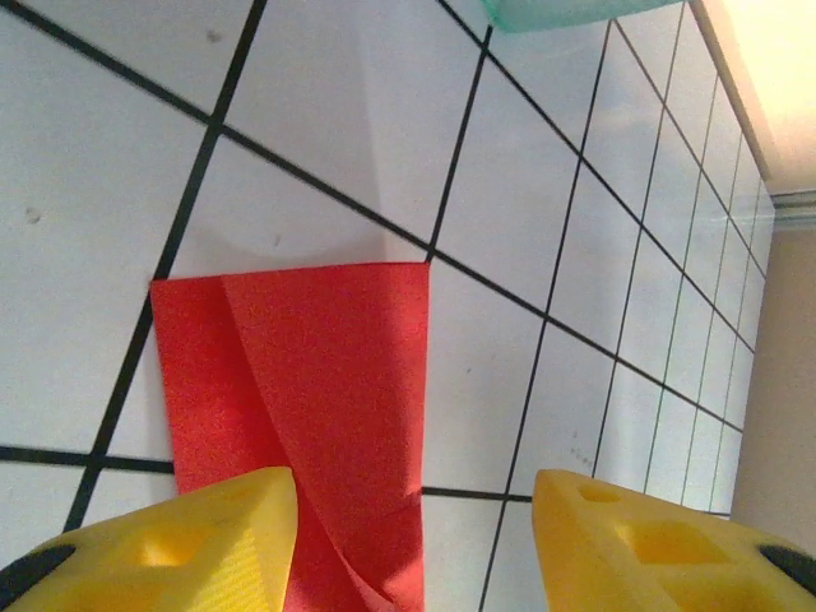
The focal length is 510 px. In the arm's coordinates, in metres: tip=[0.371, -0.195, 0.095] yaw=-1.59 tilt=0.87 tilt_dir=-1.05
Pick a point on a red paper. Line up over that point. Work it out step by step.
Red paper: pixel (293, 369)
Going straight down, the gripper lands at: (211, 409)
Error right in the picture: about 0.028 m
Error up in the picture: about 0.009 m
Picture right, in the arm's axes = (cos(yaw), sin(yaw)) = (cos(-1.59), sin(-1.59)) = (-0.019, -1.000)
Picture up, in the arm's axes = (-sin(yaw), cos(yaw)) = (1.000, -0.019)
Move = error right * picture right + error up * picture up = 0.028 * (-0.019, -1.000) + 0.009 * (1.000, -0.019) = (0.008, -0.028) m
Target = tip + move = (0.371, -0.195) + (0.008, -0.028) = (0.379, -0.223) m
Length of the move = sqrt(0.008^2 + (-0.028)^2) = 0.029 m
Lined up before the move (within 0.02 m)? 0.029 >= 0.02, so no
